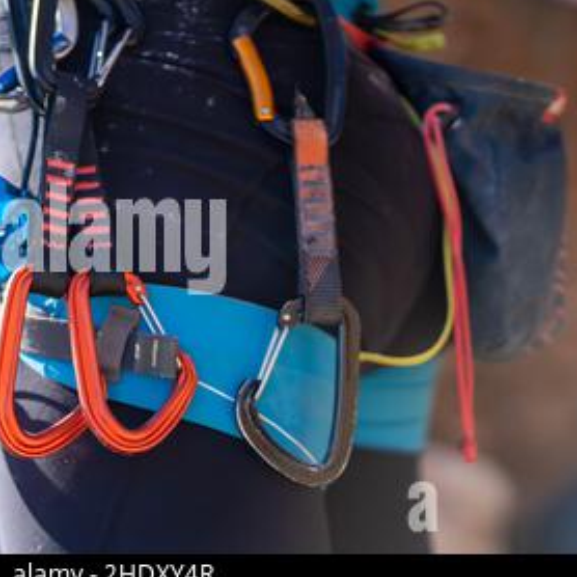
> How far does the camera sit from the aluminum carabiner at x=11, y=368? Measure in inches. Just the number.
37.4
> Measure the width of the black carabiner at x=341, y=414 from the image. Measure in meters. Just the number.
0.060
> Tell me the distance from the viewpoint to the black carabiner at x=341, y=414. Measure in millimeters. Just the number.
998
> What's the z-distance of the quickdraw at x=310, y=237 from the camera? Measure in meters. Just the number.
0.985
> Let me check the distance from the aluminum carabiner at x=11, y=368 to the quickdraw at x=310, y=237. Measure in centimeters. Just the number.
16.4
